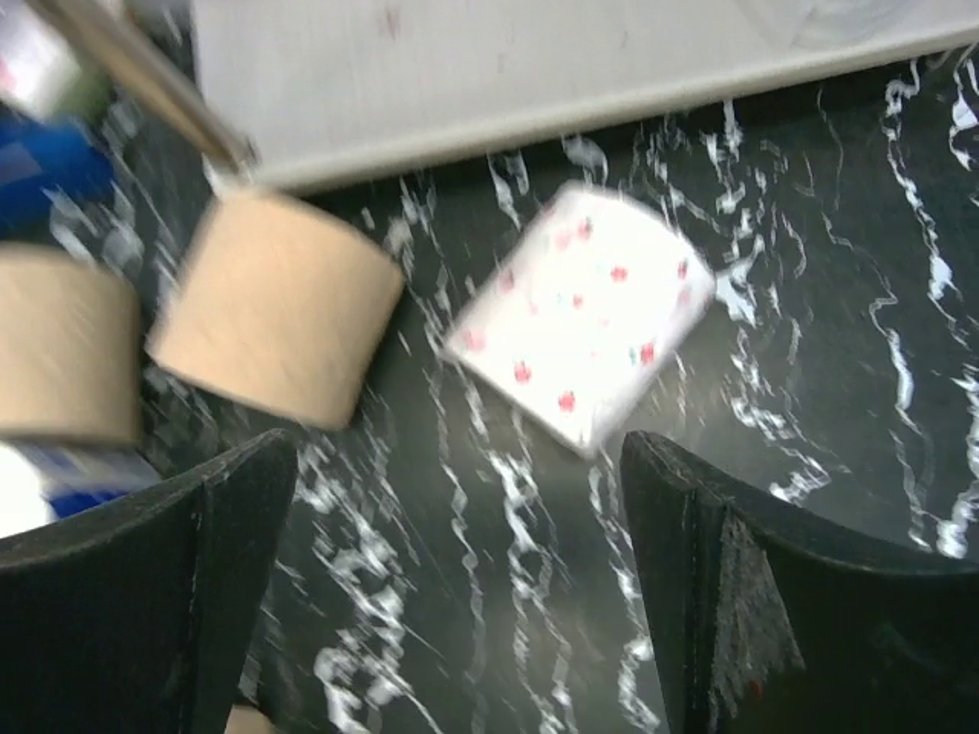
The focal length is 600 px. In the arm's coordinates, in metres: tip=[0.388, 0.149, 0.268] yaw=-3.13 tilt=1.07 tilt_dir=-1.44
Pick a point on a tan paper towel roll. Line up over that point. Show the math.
Tan paper towel roll: at (277, 320)
Spot straight below the gripper: (545, 466)
Error right in the image ≈ -0.132 m
Error up in the image ≈ 0.075 m
Image right, in the arm's axes = (cos(yaw), sin(yaw)) = (cos(-3.13), sin(-3.13)) = (-1.000, -0.012)
Image up, in the arm's axes = (-sin(yaw), cos(yaw)) = (0.012, -1.000)
Move = error right * image right + error up * image up = -0.132 * (-1.000, -0.012) + 0.075 * (0.012, -1.000) = (0.133, -0.073) m
Goal = tip + move = (0.388, 0.149) + (0.133, -0.073) = (0.521, 0.076) m
Length of the move = sqrt(0.133^2 + (-0.073)^2) = 0.152 m
Already lined up (within 0.02 m)? 0.152 >= 0.02, so no
